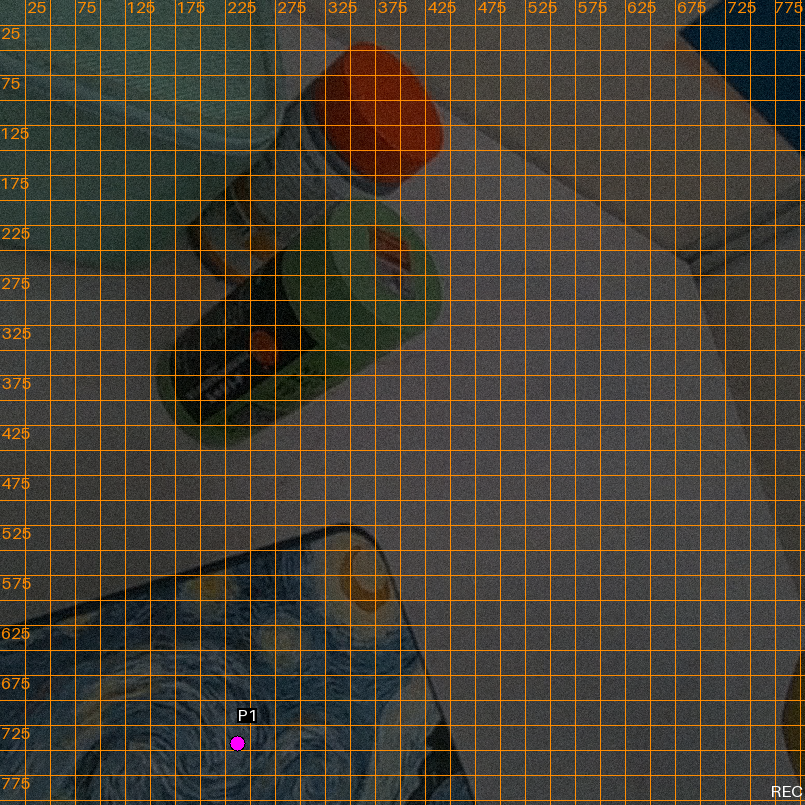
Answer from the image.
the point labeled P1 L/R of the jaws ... left
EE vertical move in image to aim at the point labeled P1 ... down
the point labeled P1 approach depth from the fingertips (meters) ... 0.07
